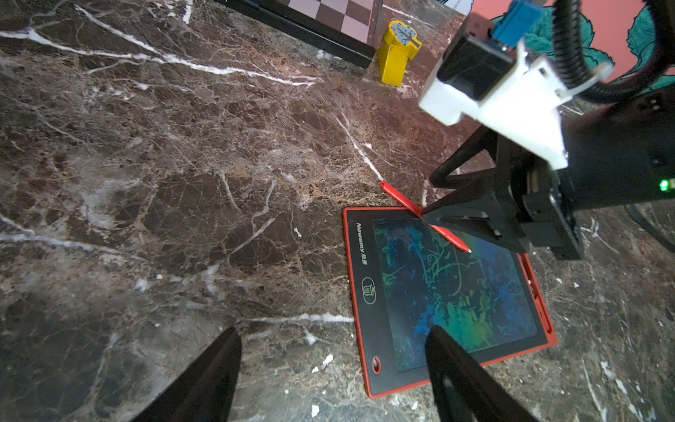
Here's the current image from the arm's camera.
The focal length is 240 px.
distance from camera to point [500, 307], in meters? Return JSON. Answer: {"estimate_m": 0.237}
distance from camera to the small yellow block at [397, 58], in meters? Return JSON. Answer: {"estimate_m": 0.297}
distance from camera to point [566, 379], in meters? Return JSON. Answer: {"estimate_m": 0.237}
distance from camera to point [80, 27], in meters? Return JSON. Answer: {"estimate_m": 0.210}
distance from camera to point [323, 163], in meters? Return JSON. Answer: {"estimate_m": 0.238}
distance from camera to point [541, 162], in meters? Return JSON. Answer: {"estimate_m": 0.137}
